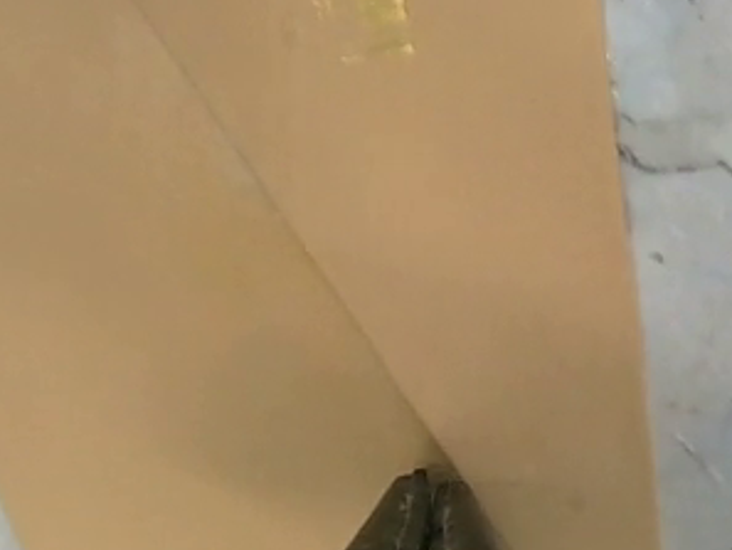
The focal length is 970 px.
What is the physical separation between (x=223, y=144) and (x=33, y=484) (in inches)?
2.88

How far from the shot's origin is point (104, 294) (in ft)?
0.494

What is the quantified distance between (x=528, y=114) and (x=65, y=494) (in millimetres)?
102

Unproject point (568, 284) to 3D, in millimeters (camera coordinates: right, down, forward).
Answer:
(29, 1, 137)

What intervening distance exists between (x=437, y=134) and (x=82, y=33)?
0.159 feet

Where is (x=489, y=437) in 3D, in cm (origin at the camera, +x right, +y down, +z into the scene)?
(1.9, 2.5, 14.8)

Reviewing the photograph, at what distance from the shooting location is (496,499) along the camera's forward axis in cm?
15.3

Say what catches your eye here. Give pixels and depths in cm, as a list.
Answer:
- envelope (23, 220): 14.9 cm

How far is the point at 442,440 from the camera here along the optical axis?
0.150m

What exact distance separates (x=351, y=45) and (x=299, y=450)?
6.4 cm

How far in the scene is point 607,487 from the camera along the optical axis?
0.148 m

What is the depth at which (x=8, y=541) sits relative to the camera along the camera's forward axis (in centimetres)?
17.8

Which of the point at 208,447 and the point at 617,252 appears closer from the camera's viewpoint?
the point at 617,252

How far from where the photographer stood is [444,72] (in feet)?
0.423

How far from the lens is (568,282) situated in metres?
0.136

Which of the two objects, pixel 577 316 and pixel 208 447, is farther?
pixel 208 447

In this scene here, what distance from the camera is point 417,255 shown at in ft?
0.455
